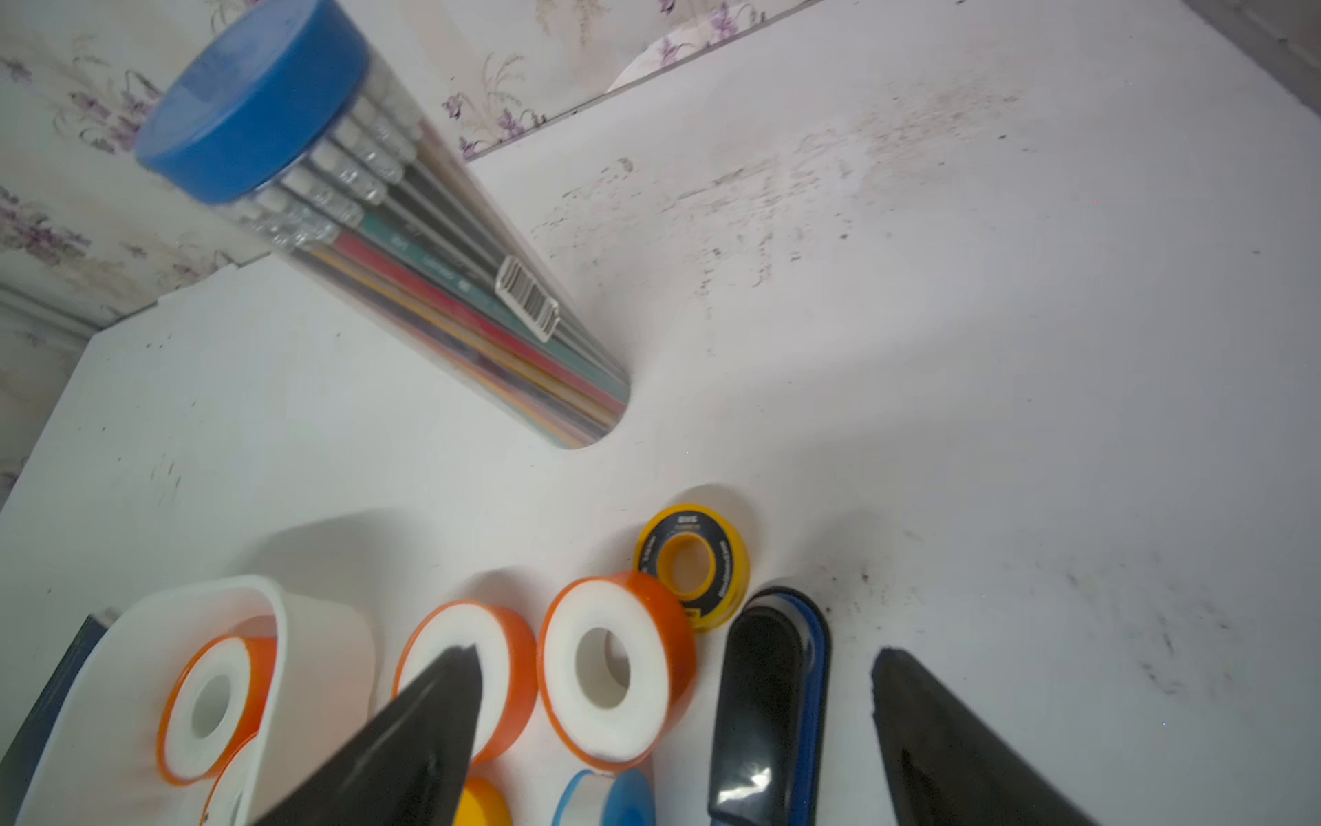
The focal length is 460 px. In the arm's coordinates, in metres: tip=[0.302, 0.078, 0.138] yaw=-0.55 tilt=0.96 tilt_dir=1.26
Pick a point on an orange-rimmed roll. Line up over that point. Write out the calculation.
Orange-rimmed roll: pixel (606, 672)
Going straight down, the gripper lands at: (739, 668)
Error right in the picture ~ -0.073 m
Error up in the picture ~ -0.003 m
Picture right, in the arm's axes = (cos(yaw), sin(yaw)) = (cos(-0.55), sin(-0.55)) = (0.853, -0.523)
Picture up, in the arm's axes = (-sin(yaw), cos(yaw)) = (0.523, 0.853)
Move = error right * picture right + error up * picture up = -0.073 * (0.853, -0.523) + (-0.003) * (0.523, 0.853) = (-0.064, 0.036) m
Target = tip + move = (0.302, 0.078) + (-0.064, 0.036) = (0.238, 0.114) m
Length of the move = sqrt((-0.064)**2 + 0.036**2) = 0.073 m
Lined up before the move (within 0.02 m)? 0.073 >= 0.02, so no
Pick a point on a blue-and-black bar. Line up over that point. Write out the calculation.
Blue-and-black bar: pixel (772, 700)
Going straight down, the gripper lands at: (739, 668)
Error right in the picture ~ 0.011 m
Error up in the picture ~ -0.008 m
Picture right, in the arm's axes = (cos(yaw), sin(yaw)) = (cos(-0.55), sin(-0.55)) = (0.853, -0.523)
Picture up, in the arm's axes = (-sin(yaw), cos(yaw)) = (0.523, 0.853)
Move = error right * picture right + error up * picture up = 0.011 * (0.853, -0.523) + (-0.008) * (0.523, 0.853) = (0.005, -0.013) m
Target = tip + move = (0.302, 0.078) + (0.005, -0.013) = (0.307, 0.065) m
Length of the move = sqrt(0.005**2 + (-0.013)**2) = 0.014 m
Lined up before the move (within 0.02 m)? 0.014 < 0.02, so yes
